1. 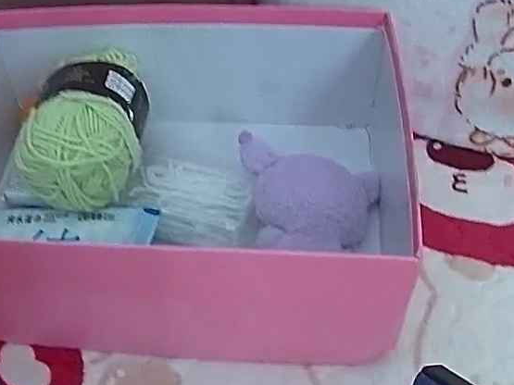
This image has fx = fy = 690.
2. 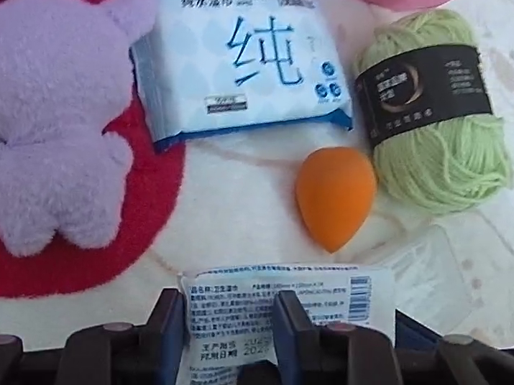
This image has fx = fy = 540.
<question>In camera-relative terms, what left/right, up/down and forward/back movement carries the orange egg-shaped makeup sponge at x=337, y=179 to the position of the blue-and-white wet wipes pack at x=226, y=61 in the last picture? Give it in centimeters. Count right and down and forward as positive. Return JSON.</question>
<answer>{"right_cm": -5.4, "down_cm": -5.7, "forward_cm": 0.2}</answer>
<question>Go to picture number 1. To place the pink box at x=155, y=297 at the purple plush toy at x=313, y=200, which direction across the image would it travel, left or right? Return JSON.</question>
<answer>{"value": "right"}</answer>
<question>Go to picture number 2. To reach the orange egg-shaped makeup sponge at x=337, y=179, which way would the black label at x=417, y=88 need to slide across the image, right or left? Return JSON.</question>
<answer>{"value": "left"}</answer>
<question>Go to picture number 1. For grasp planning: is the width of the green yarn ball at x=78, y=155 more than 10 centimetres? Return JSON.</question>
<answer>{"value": false}</answer>
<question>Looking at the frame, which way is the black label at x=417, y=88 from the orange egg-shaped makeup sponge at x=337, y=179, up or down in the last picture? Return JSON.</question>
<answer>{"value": "up"}</answer>
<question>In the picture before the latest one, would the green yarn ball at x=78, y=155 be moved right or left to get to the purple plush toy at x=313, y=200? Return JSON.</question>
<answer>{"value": "right"}</answer>
